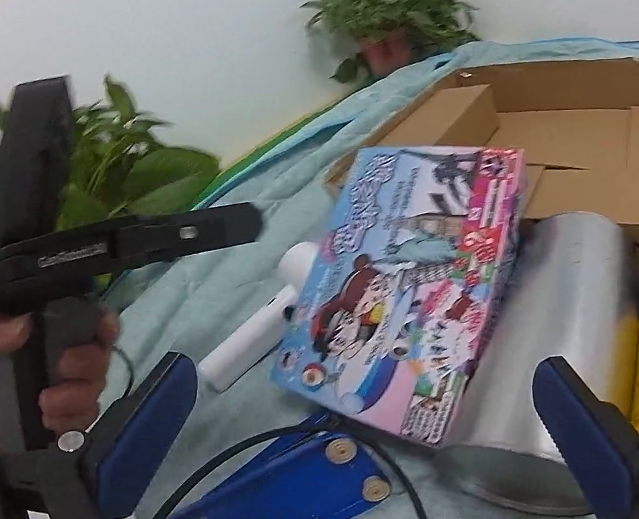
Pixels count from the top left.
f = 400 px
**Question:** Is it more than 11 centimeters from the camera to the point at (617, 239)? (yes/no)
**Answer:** yes

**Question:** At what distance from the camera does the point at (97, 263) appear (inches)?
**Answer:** 5.9 inches

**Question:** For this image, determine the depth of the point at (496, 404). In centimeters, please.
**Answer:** 14.3 centimeters

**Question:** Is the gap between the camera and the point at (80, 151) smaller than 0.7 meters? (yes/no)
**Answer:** yes

